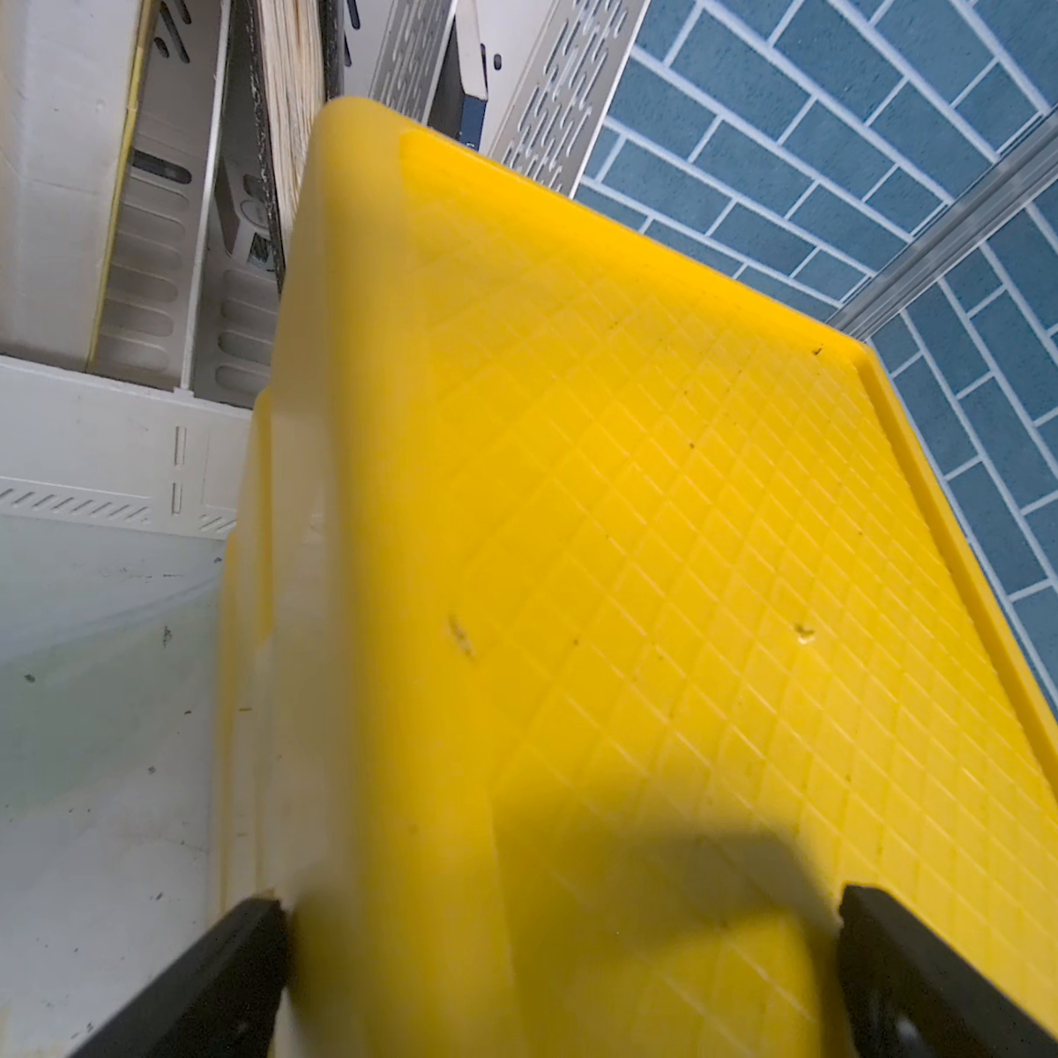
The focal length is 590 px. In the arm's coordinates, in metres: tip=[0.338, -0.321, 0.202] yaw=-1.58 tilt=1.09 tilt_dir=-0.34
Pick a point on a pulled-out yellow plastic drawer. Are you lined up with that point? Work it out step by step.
Pulled-out yellow plastic drawer: at (626, 685)
Spot straight below the gripper: (557, 902)
Gap right in the picture: about 0.001 m
Gap up in the picture: about 0.028 m
Picture right, in the arm's axes = (cos(yaw), sin(yaw)) = (cos(-1.58), sin(-1.58)) = (-0.009, -1.000)
Picture up, in the arm's axes = (-sin(yaw), cos(yaw)) = (1.000, -0.009)
Move = gap right * picture right + gap up * picture up = 0.001 * (-0.009, -1.000) + 0.028 * (1.000, -0.009) = (0.028, -0.001) m
Target = tip + move = (0.338, -0.321) + (0.028, -0.001) = (0.366, -0.322) m
Length of the move = sqrt(0.028^2 + (-0.001)^2) = 0.028 m
Lined up (within 0.02 m)? 0.028 >= 0.02, so no
